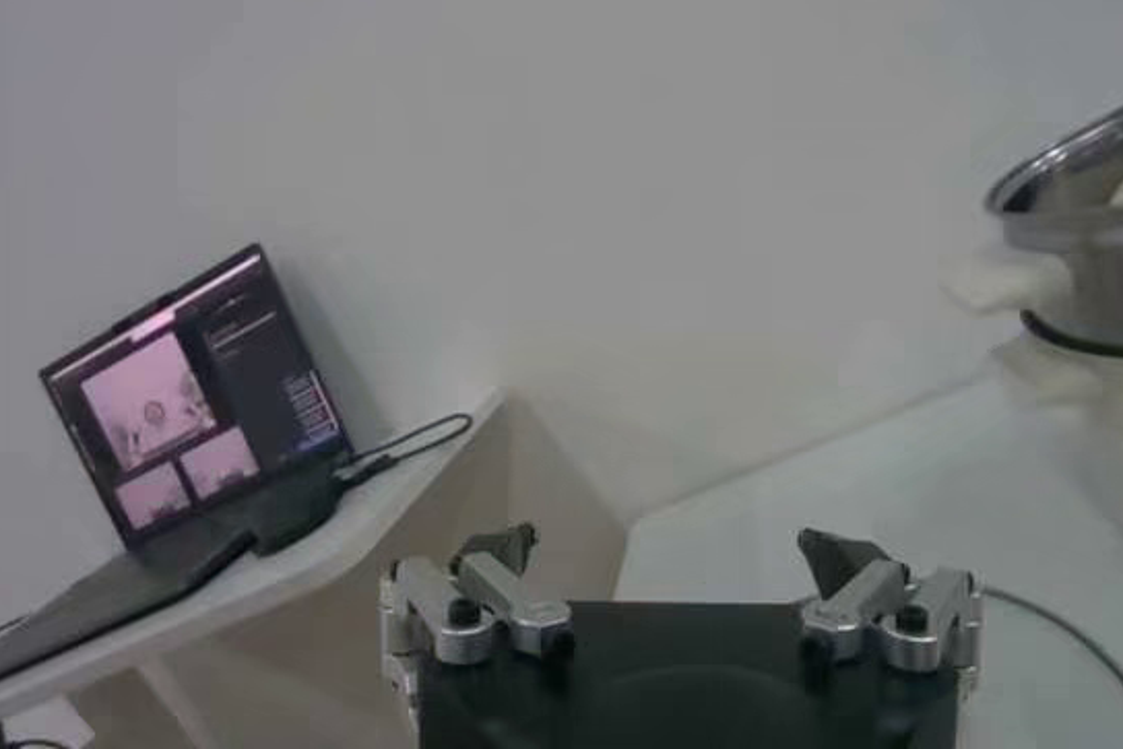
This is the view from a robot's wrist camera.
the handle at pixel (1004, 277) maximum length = 0.066 m
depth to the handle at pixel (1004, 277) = 0.353 m
